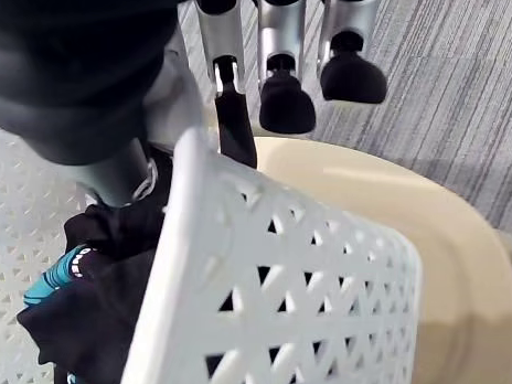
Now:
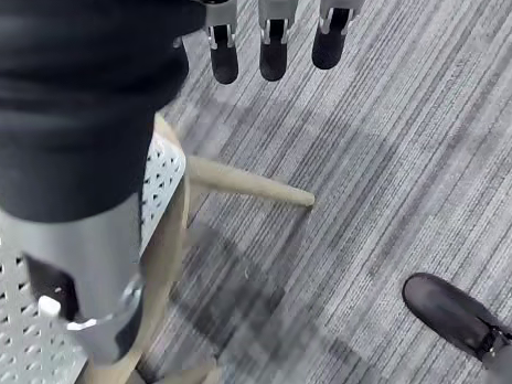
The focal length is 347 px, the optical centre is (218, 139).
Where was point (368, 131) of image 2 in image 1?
out of view
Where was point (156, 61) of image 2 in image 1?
on the gripper
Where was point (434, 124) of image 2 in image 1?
out of view
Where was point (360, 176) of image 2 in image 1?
out of view
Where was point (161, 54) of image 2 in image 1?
on the gripper
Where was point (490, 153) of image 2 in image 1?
out of view
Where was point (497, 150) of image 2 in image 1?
out of view
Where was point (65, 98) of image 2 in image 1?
on the gripper
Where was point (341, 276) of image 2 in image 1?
out of view
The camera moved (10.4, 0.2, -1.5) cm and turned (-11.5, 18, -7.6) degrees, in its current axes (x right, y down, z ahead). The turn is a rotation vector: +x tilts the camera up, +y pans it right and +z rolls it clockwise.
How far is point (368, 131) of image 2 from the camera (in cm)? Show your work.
Same point in image 1: out of view, so can't triangulate
Estimated depth ≈ 59.1 cm
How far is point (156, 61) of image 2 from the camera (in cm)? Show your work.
Same point in image 1: it moves with the camera, so can't triangulate
Estimated depth ≈ 6.2 cm
